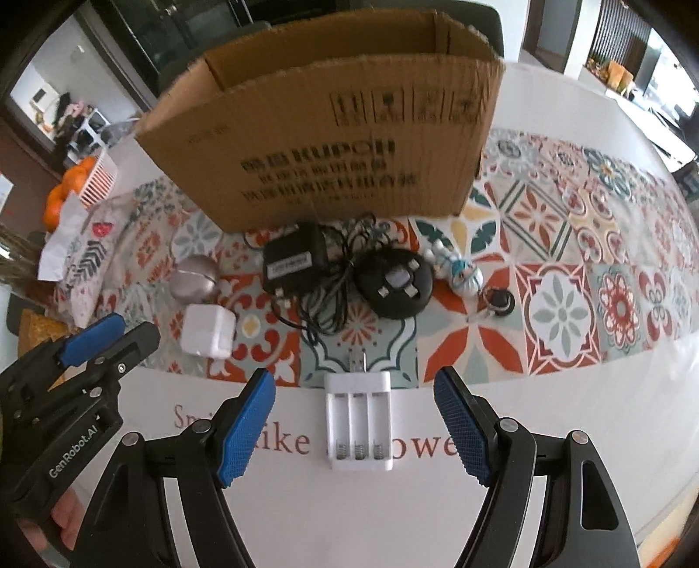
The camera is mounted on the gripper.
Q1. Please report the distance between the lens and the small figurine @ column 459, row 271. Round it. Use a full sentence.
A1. The depth of the small figurine @ column 459, row 271 is 18 centimeters.

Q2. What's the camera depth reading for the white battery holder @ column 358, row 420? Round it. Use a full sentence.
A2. The white battery holder @ column 358, row 420 has a depth from the camera of 18 centimeters.

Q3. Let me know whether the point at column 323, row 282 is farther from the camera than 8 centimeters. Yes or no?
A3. yes

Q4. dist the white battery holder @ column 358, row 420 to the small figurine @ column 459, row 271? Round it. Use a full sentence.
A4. The white battery holder @ column 358, row 420 and the small figurine @ column 459, row 271 sit about 13 centimeters from each other.

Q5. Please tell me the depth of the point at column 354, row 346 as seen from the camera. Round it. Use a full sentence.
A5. From where the picture was taken, the point at column 354, row 346 is about 20 centimeters away.

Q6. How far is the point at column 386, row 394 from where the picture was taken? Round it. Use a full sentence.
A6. Judging by eye, the point at column 386, row 394 is 18 centimeters from the camera.

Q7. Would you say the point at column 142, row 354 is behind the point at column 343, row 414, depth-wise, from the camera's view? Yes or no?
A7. no

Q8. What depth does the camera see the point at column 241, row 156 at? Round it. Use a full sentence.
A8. From the lens, the point at column 241, row 156 is about 15 centimeters away.

